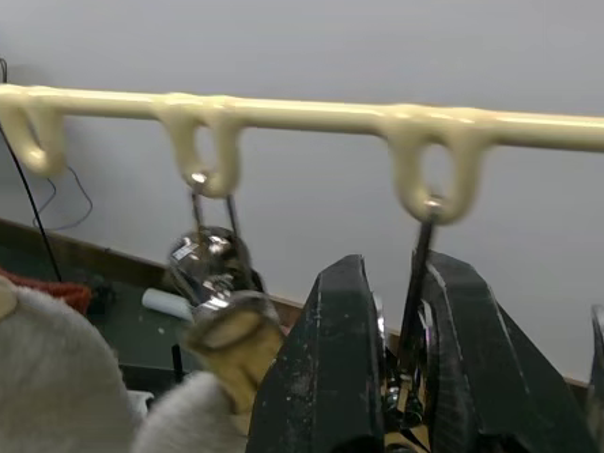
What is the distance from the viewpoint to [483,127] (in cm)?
8.1

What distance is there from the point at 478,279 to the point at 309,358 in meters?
0.031

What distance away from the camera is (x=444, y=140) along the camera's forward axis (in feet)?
0.274

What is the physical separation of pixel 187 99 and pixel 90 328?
0.095 m

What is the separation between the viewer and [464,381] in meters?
0.065

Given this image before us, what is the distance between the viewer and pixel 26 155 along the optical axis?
0.412 feet

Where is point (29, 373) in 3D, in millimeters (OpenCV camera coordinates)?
(-76, 41, 155)

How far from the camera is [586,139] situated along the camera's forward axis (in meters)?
0.078

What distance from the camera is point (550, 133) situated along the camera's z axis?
80 mm

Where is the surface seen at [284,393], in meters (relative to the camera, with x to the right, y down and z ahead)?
(-0.002, 0.021, 0.068)

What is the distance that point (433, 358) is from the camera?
76 mm

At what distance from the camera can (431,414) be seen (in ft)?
0.252

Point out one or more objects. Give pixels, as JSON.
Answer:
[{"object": "metal clip", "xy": [416, 359]}]
